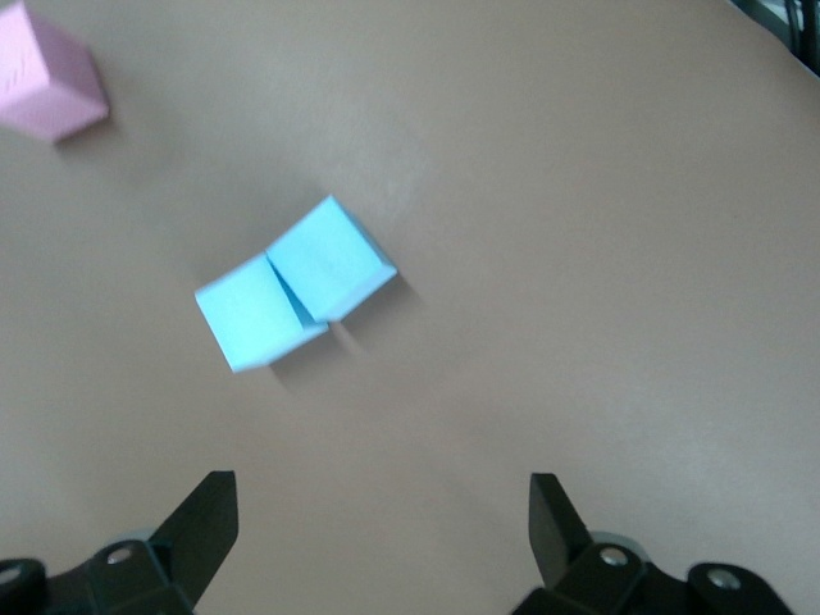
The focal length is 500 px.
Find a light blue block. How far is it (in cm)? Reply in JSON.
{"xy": [328, 259], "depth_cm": 33.6}
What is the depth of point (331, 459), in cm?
40.0
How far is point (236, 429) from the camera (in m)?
0.410
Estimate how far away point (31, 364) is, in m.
0.433
